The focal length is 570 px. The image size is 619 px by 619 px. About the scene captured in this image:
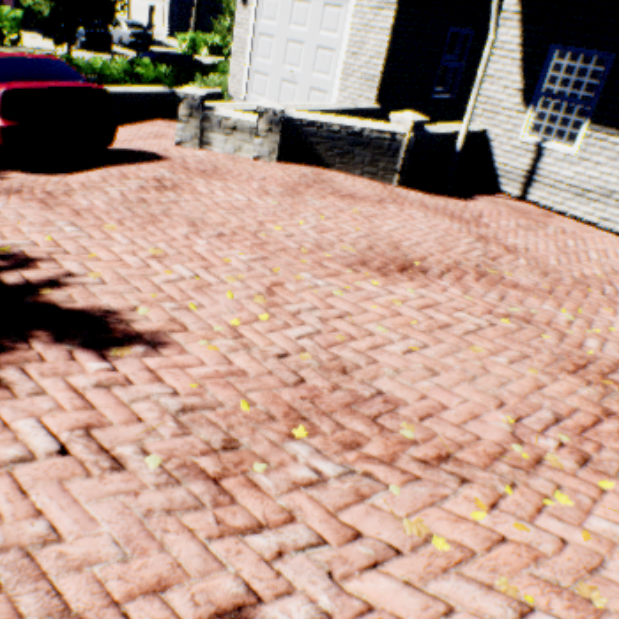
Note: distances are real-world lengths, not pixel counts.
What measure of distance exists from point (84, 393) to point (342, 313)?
2.43 metres

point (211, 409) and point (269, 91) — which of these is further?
point (269, 91)

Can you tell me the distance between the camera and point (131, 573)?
2.61m

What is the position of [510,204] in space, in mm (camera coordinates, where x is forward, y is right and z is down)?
(10387, 3490, -1887)

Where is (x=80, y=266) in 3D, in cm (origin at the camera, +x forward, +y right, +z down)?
(510, -216, -41)

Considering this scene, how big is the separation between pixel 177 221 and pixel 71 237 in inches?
49.9

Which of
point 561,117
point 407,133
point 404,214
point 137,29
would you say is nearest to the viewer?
point 404,214

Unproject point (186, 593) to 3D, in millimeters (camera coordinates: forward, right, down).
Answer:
(2591, -574, 1298)

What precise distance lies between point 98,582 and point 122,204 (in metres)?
5.00

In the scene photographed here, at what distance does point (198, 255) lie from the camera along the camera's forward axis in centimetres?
574

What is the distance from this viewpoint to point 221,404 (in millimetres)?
3781

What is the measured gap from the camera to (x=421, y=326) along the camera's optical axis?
5.34 m

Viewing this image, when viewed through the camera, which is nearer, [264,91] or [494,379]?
[494,379]

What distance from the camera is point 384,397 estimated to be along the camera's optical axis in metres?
4.23

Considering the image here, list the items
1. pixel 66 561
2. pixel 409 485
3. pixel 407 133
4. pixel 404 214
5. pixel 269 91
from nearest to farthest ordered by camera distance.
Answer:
pixel 66 561
pixel 409 485
pixel 404 214
pixel 407 133
pixel 269 91

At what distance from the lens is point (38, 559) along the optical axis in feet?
8.42

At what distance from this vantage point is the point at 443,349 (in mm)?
5064

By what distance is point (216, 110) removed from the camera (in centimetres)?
915

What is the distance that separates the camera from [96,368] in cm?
385

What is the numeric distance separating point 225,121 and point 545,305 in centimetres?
565

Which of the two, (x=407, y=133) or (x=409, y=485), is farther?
(x=407, y=133)

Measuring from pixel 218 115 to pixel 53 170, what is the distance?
2805mm

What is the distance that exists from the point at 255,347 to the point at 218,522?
170 centimetres
